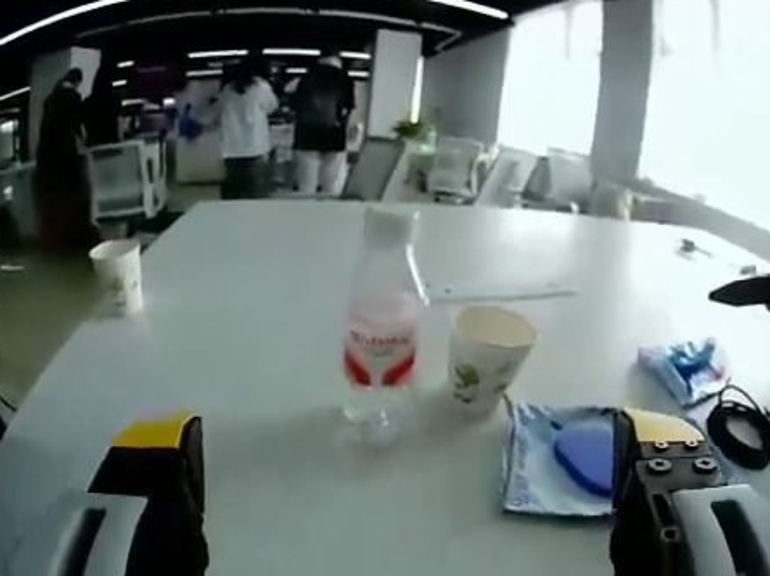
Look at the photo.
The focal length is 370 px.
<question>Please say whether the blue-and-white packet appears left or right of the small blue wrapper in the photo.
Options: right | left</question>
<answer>left</answer>
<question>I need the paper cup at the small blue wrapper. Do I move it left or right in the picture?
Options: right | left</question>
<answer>right</answer>
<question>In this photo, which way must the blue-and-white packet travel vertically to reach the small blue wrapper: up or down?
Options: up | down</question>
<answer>up</answer>
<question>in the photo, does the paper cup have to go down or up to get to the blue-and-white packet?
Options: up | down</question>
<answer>down</answer>
